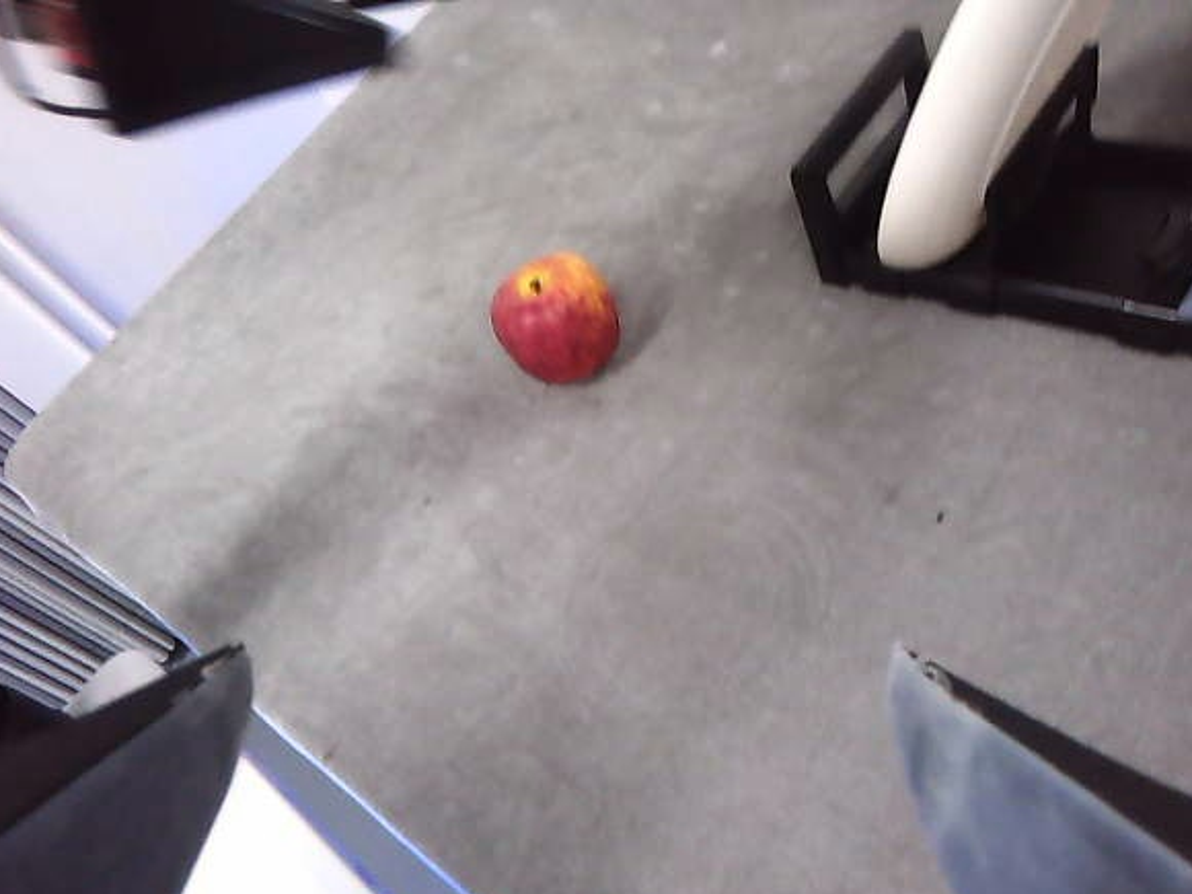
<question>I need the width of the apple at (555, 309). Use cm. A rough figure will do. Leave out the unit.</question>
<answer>7</answer>
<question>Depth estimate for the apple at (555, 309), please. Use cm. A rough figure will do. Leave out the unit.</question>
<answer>53</answer>
